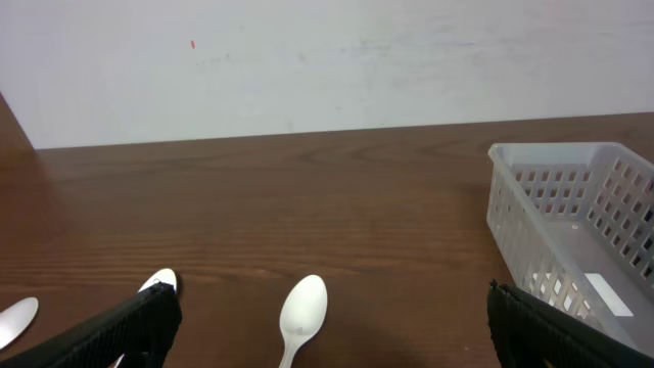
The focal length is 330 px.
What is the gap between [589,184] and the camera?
1.110 ft

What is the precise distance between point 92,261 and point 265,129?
0.337 m

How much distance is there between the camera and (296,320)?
275 millimetres

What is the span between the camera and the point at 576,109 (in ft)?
1.921

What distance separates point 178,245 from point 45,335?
0.131 m

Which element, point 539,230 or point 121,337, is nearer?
point 121,337

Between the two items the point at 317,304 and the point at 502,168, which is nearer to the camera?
the point at 317,304

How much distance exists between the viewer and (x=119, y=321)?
2.83 inches

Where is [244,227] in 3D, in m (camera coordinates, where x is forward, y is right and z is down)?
(0.390, -0.100, 0.050)

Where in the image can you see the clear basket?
[541, 221]

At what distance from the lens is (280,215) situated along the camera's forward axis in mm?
407

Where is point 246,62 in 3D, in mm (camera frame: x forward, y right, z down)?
(538, -135, -198)

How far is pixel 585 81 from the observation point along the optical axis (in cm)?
55.8

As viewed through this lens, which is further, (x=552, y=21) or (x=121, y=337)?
(x=552, y=21)

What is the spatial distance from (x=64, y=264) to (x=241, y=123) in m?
0.336

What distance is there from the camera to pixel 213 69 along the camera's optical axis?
54.4 centimetres

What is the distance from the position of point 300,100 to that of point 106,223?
0.340m

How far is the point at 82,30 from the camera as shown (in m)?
0.514
